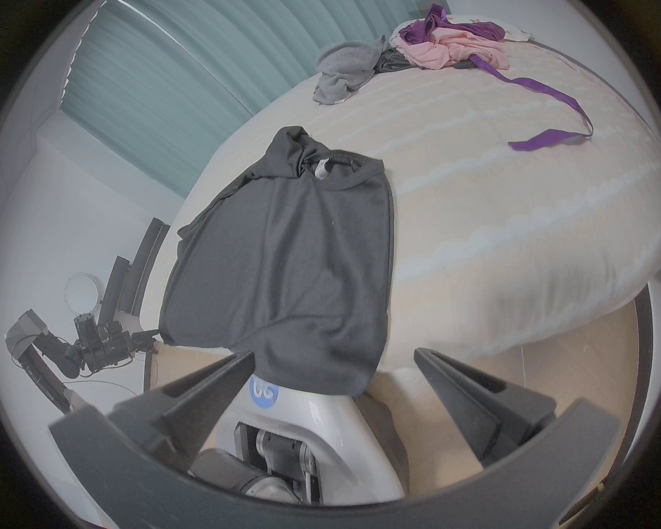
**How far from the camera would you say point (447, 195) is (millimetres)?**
approx. 124 mm

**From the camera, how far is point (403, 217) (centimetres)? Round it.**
approx. 14 cm

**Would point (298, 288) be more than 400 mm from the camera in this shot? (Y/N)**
N

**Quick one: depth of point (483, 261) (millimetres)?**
approx. 95 mm

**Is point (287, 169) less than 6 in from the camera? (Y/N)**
N

